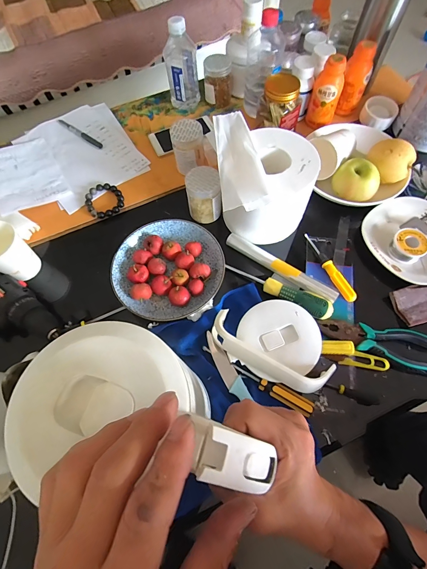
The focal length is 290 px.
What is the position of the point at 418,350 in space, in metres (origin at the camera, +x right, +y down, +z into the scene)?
(0.307, 0.099, 0.440)

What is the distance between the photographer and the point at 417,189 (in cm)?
53.7

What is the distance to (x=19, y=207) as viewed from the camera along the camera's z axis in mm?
535

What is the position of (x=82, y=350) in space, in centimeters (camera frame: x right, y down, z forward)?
(-9.9, 5.0, 22.1)

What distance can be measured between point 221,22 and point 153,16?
0.749 ft

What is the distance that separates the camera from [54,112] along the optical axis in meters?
1.042

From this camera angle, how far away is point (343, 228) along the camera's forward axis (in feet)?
1.733

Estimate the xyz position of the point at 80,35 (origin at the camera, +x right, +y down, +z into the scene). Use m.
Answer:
(-0.412, -0.775, 0.915)

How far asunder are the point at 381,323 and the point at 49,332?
1.696 feet

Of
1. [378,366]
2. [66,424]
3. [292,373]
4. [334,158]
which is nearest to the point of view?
[66,424]

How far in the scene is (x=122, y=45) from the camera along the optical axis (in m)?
0.960

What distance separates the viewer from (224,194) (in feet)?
1.386

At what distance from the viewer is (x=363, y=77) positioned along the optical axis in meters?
0.551

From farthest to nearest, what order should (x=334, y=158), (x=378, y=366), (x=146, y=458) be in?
(x=334, y=158)
(x=378, y=366)
(x=146, y=458)

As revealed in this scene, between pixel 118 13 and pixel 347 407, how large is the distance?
126.5 cm

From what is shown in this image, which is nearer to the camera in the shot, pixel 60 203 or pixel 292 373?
pixel 292 373

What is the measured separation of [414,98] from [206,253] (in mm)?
475

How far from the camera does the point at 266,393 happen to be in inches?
16.04

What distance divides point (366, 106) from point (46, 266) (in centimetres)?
68.6

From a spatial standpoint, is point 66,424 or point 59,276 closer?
point 66,424

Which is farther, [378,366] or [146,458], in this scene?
[378,366]

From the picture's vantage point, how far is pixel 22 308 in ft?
1.419

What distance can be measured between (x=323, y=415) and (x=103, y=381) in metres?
0.315
